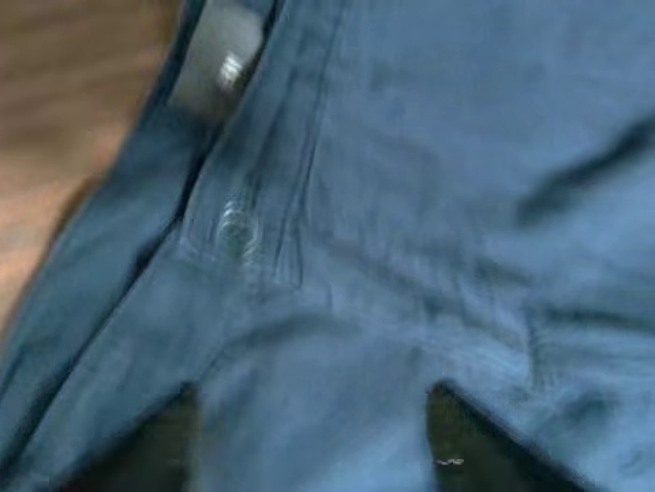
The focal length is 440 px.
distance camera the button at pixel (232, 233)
6.7 inches
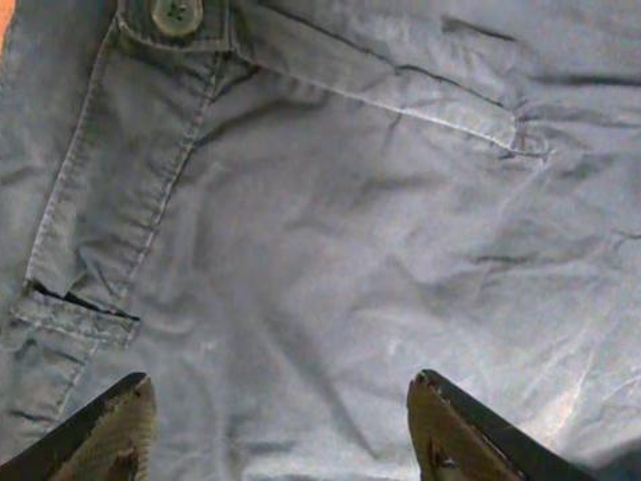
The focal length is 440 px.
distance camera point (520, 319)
9.8 inches
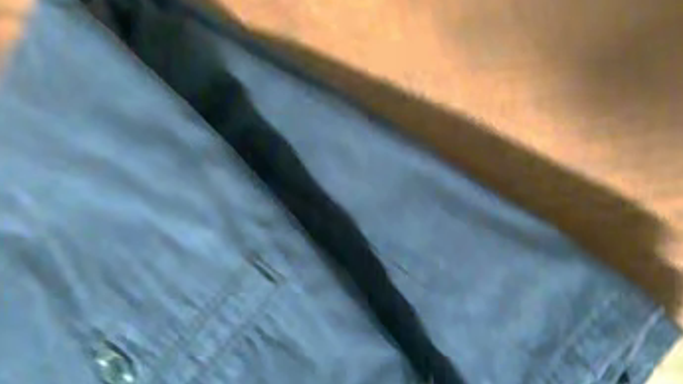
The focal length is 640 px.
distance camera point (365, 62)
8.7 inches
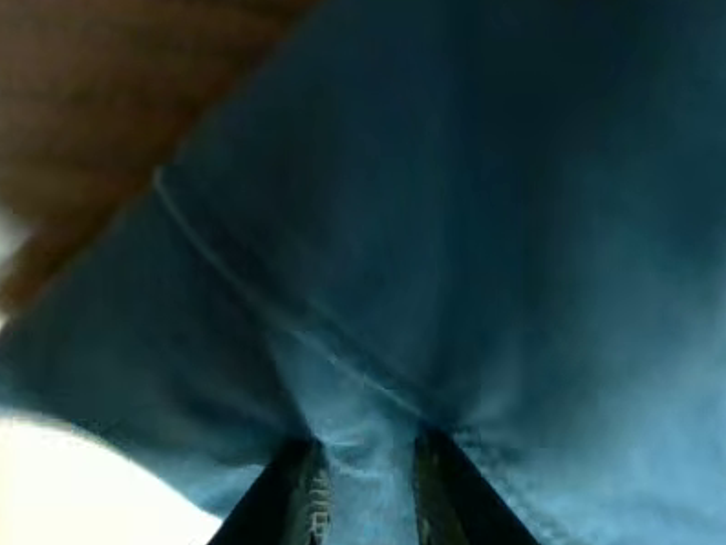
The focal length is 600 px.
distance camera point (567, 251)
3.9 inches
